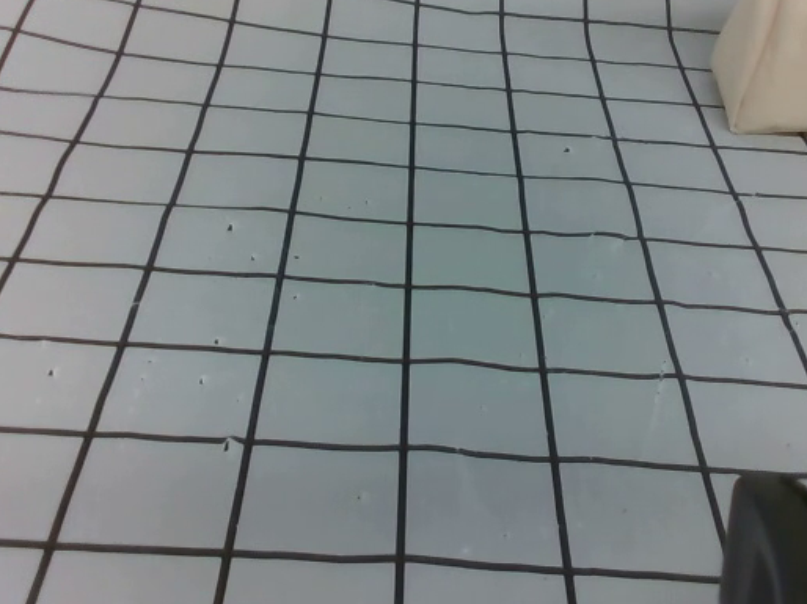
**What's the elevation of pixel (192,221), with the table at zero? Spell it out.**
zero millimetres

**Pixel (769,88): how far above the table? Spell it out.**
twenty-eight millimetres

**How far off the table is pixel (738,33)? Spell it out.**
forty-seven millimetres

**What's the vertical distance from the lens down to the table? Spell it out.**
two hundred ninety-seven millimetres

